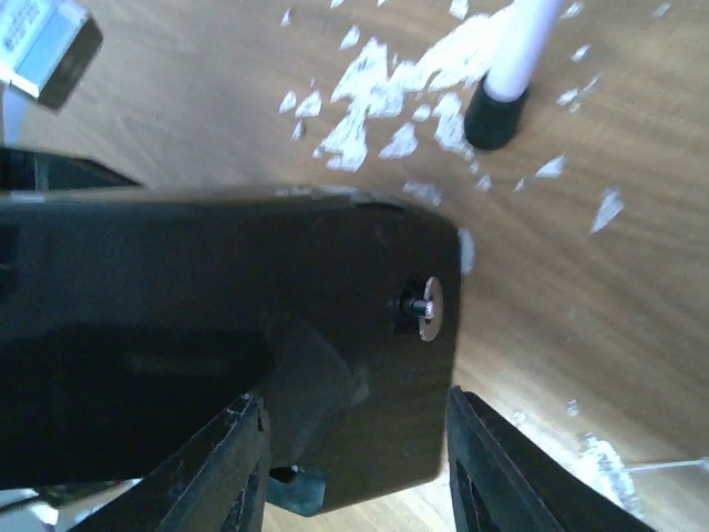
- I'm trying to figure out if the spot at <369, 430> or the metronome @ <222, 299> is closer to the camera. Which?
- The metronome @ <222, 299>.
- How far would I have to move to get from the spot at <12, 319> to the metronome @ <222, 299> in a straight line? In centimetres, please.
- 3.8 cm.
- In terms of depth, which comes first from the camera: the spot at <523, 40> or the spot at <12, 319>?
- The spot at <12, 319>.
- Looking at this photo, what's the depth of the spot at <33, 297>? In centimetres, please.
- 8.1 cm.
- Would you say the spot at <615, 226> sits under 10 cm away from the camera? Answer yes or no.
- No.
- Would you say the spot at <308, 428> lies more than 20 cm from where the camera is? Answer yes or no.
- No.
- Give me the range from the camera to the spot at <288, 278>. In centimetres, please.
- 10.9 cm.
